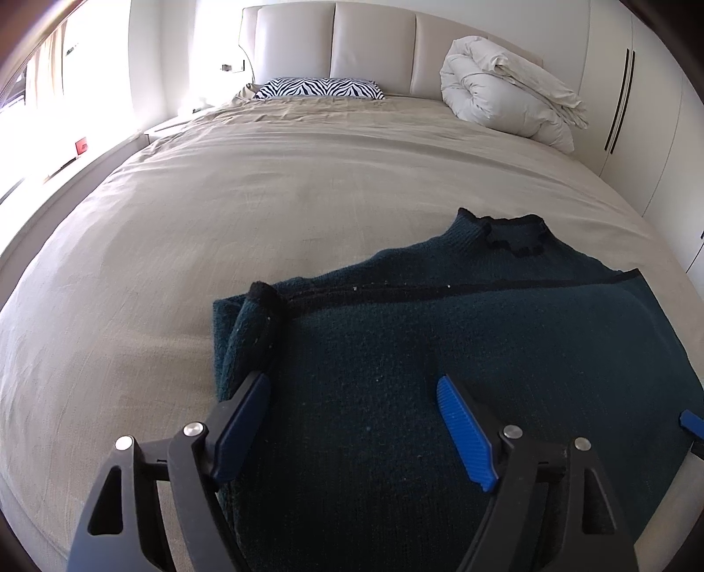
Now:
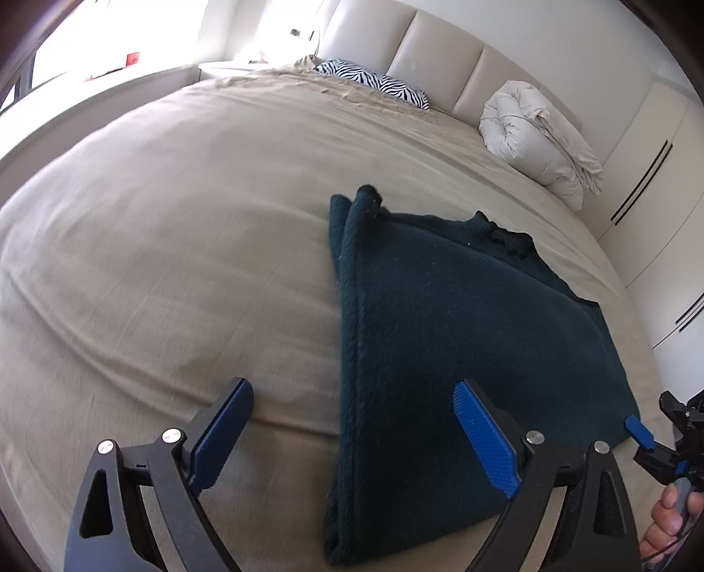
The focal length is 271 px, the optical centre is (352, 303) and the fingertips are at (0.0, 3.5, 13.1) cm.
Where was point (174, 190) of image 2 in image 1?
[66, 348]
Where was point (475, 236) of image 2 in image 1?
[463, 254]
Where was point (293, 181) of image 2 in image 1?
[181, 282]
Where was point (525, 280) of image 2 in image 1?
[543, 301]
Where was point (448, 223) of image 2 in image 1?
[417, 250]
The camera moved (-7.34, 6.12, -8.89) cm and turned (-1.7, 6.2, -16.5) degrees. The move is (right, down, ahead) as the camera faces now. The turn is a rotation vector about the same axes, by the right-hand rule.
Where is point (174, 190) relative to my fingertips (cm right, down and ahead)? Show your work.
Same point in image 1: (66, 348)
Lens distortion: too large to triangulate
Depth ~ 17.4 cm
Right of the camera ~ -14.8 cm
Down from the camera ~ -9.4 cm
From the fingertips = (right, down, depth) - fingertips = (-14.8, -9.4, 17.4) - (0.0, 3.5, 13.1) = (-14.8, -12.9, 4.3) cm
If I closed now, would that point be between the fingertips? no
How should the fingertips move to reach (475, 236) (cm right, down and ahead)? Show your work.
Same point in image 1: (463, 254)
Lens distortion: too large to triangulate
Depth ~ 28.6 cm
Right of the camera ~ 14.3 cm
Down from the camera ~ -7.8 cm
From the fingertips = (right, down, depth) - fingertips = (14.3, -7.8, 28.6) - (0.0, 3.5, 13.1) = (14.3, -11.3, 15.5) cm
If I closed now, would that point be between the fingertips? no
